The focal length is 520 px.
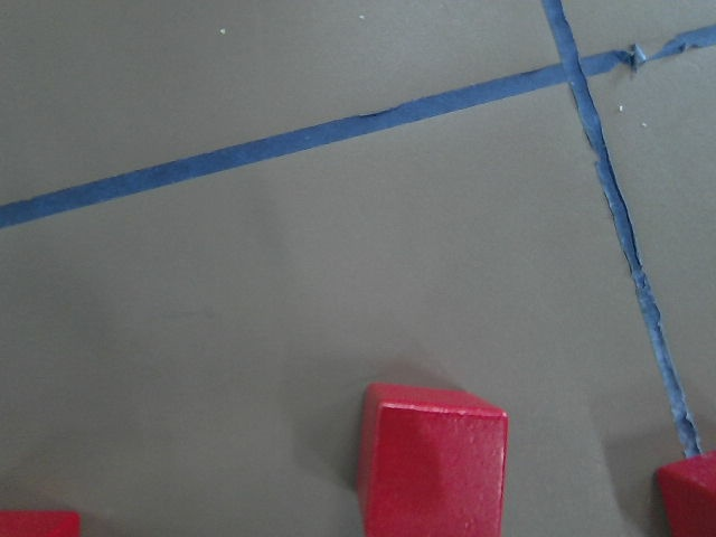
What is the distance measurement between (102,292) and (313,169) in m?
0.110

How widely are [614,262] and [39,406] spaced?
270mm

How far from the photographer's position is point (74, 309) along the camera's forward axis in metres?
0.231

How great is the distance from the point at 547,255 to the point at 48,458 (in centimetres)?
24.2

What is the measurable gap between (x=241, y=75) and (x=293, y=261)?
9.1cm

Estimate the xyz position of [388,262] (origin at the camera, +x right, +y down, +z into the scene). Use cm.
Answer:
(1.4, -0.4, 24.2)

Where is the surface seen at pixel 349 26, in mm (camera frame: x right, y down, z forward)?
(-4, -118, 250)

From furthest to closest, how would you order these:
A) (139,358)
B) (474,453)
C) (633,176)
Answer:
(633,176), (139,358), (474,453)

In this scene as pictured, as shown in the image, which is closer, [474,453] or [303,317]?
[474,453]

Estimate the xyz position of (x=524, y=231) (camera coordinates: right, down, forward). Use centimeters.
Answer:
(7.9, -1.9, 24.8)

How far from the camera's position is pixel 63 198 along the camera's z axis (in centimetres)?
23.4

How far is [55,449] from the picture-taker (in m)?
0.225

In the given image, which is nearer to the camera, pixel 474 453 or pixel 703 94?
pixel 474 453

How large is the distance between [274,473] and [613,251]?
7.44 inches

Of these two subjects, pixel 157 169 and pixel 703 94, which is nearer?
pixel 157 169

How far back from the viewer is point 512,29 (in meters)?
0.256

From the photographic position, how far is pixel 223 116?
0.242 metres

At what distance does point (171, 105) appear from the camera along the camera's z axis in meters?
0.241

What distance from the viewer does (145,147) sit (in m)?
0.239

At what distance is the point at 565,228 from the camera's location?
0.249m

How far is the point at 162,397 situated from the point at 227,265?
0.065 metres

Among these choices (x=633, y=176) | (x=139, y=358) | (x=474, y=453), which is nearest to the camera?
(x=474, y=453)

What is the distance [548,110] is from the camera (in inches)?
9.98
